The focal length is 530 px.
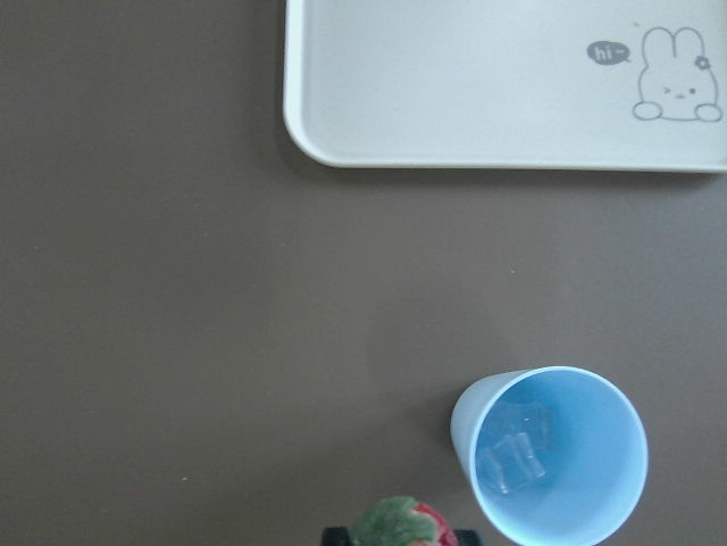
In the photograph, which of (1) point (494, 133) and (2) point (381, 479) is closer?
(2) point (381, 479)

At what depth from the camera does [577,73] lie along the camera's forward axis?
33.1cm

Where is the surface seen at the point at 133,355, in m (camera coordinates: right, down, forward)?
(-0.122, 0.042, 0.280)

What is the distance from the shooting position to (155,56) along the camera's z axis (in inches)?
12.11

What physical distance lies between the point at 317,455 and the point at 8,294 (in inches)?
7.27

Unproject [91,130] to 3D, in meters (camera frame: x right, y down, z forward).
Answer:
(-0.154, -0.082, 0.298)

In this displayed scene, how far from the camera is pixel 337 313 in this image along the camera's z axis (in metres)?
0.293

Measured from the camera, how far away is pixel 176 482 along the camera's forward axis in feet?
0.889

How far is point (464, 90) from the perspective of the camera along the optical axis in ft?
1.056

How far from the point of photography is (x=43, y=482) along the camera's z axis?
0.870 ft

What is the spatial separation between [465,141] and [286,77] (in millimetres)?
112

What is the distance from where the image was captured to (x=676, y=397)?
30.4 centimetres

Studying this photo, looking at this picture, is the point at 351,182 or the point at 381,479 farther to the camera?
the point at 351,182

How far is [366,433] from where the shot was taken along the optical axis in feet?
0.932

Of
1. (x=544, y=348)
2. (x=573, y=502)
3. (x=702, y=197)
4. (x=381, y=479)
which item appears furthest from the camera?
(x=702, y=197)

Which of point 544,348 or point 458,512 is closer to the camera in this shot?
point 458,512

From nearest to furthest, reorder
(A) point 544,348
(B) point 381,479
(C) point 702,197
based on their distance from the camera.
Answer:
1. (B) point 381,479
2. (A) point 544,348
3. (C) point 702,197

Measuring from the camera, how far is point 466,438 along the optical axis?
0.800 feet

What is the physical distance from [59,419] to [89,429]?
1.6 centimetres

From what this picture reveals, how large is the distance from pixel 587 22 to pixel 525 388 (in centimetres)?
23.6

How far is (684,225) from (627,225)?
0.121 ft

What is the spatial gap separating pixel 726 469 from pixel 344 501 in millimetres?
218

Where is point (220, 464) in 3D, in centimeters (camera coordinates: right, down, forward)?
(-7.4, 9.8, 27.5)
